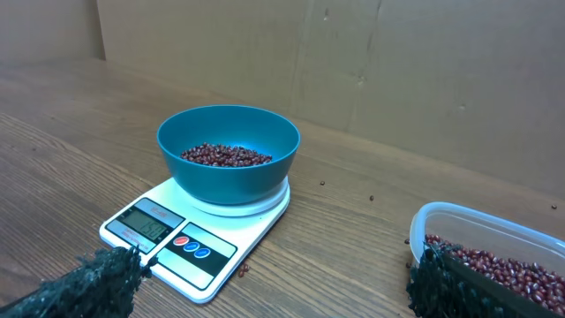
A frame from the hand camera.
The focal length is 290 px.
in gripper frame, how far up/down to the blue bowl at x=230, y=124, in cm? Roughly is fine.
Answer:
Down: 6 centimetres
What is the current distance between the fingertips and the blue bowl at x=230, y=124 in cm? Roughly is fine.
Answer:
35 centimetres
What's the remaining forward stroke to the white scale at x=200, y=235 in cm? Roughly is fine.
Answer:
17 centimetres
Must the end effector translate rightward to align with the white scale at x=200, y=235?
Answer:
No
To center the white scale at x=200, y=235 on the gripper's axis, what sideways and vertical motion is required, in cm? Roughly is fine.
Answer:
Left: 9 centimetres, down: 13 centimetres
